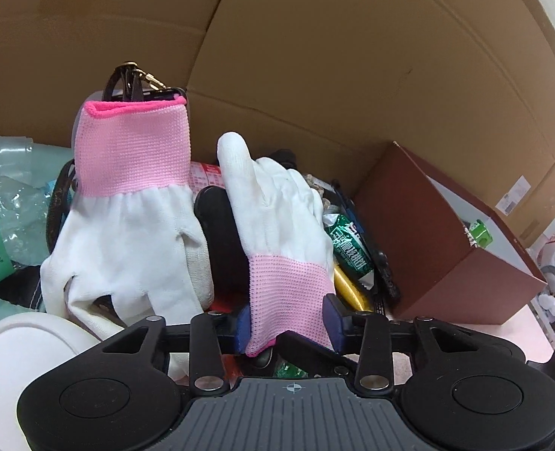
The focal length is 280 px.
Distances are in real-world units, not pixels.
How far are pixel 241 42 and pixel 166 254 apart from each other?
208 mm

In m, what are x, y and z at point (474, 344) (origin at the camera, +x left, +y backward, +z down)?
(-0.062, -0.067, 0.037)

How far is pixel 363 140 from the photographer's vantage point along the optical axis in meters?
0.312

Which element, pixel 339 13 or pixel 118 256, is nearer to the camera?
pixel 118 256

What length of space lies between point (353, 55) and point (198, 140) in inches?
7.25

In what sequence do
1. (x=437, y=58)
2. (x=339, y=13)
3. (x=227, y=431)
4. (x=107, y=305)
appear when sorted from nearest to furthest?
(x=227, y=431) < (x=107, y=305) < (x=339, y=13) < (x=437, y=58)

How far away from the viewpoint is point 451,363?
0.059 m

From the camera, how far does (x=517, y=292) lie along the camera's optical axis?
0.250m

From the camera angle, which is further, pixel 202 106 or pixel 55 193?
pixel 202 106

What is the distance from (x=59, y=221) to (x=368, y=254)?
231mm

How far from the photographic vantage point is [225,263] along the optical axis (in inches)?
5.98

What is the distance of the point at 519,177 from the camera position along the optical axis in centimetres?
38.7

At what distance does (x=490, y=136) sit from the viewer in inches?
12.65

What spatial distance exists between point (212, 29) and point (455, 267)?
298 mm

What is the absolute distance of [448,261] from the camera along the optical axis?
0.659ft

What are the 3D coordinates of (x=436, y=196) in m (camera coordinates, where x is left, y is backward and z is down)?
(-0.147, -0.231, -0.028)

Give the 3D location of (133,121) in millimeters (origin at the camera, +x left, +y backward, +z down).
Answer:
(78, -132, -57)

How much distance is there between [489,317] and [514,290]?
0.218ft

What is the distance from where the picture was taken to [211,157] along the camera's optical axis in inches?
11.65

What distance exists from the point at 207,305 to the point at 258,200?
0.066 meters

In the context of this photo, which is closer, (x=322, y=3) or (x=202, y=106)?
(x=322, y=3)

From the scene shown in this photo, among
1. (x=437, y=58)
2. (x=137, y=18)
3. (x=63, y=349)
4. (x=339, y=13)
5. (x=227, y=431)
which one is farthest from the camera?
(x=437, y=58)

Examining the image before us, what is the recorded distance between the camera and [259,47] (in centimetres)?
22.9
